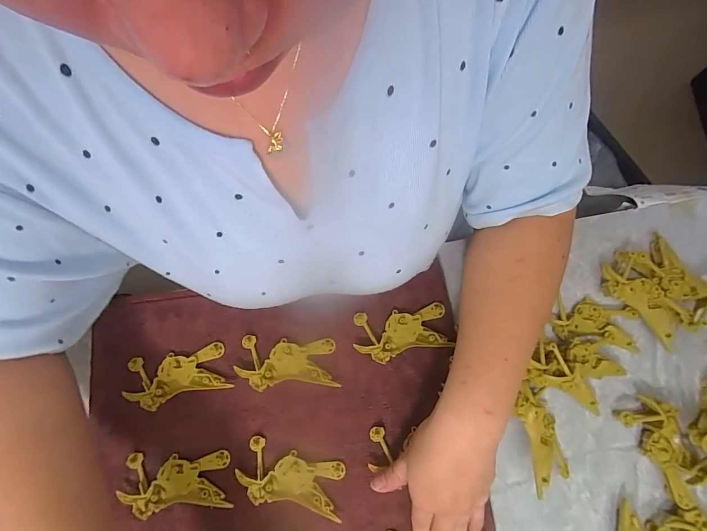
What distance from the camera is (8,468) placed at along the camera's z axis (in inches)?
9.27

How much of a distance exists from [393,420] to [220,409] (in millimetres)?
180

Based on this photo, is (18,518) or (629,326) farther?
(629,326)

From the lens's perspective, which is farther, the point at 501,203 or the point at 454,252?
the point at 454,252

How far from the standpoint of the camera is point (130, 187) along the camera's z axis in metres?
0.228

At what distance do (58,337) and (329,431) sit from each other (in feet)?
0.843

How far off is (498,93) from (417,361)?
0.263m

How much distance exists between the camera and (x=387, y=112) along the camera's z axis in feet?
0.695

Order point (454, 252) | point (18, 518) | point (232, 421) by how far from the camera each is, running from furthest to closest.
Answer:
point (454, 252), point (232, 421), point (18, 518)

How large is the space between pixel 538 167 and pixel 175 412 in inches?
16.14

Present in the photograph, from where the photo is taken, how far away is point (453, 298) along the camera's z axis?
404mm

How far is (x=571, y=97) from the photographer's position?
9.73 inches

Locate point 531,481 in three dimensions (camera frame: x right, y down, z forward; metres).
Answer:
(0.178, 0.216, 0.358)

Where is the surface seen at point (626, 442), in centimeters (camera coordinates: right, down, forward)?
(28.2, 18.3, 36.9)

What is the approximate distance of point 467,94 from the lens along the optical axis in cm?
21.8

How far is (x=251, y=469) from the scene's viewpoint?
13.82 inches

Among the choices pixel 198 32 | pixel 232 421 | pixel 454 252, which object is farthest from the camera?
pixel 454 252

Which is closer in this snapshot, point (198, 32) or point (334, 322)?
point (198, 32)

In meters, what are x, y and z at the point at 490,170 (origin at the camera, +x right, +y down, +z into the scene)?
(0.107, -0.073, 0.277)

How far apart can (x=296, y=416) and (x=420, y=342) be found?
0.149 metres

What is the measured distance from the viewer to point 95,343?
0.382 metres

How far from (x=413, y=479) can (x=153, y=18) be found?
1.185ft

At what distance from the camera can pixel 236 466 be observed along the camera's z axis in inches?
13.90
